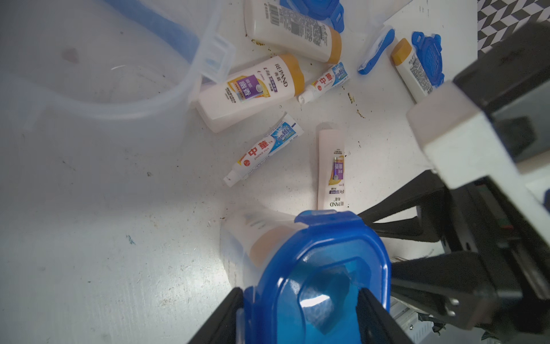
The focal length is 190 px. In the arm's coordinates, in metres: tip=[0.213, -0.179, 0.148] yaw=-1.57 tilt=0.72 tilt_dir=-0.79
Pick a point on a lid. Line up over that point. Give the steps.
Lid: at (321, 268)
Spot straight below the gripper: (292, 293)
Gap right in the image: about 0.007 m
Gap up in the image: about 0.015 m
Image right, in the arm's axes = (cos(yaw), sin(yaw)) = (cos(-1.57), sin(-1.57)) = (0.001, -1.000)
Image up, in the arm's axes = (-sin(yaw), cos(yaw)) = (1.000, 0.001)
Move = gap right * image right + gap up * image up = 0.007 * (0.001, -1.000) + 0.015 * (1.000, 0.001) = (0.015, -0.007) m
Target = tip + move = (0.213, -0.179) + (0.015, -0.007) = (0.228, -0.186) m
Length of the move = sqrt(0.015^2 + (-0.007)^2) = 0.017 m
Lined up already (within 0.02 m)? 0.017 < 0.02, so yes
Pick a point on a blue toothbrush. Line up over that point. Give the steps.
Blue toothbrush: at (375, 52)
Spot straight below the gripper: (292, 293)
Gap right in the image: about 0.217 m
Gap up in the image: about 0.246 m
Image right, in the arm's axes = (cos(yaw), sin(yaw)) = (cos(-1.57), sin(-1.57)) = (0.001, -1.000)
Image up, in the arm's axes = (-sin(yaw), cos(yaw)) = (1.000, 0.001)
Move = gap right * image right + gap up * image up = 0.217 * (0.001, -1.000) + 0.246 * (1.000, 0.001) = (0.246, -0.217) m
Target = tip + move = (0.213, -0.179) + (0.246, -0.217) = (0.459, -0.396) m
Length of the move = sqrt(0.246^2 + (-0.217)^2) = 0.328 m
Lined up already (within 0.02 m)? 0.328 >= 0.02, so no
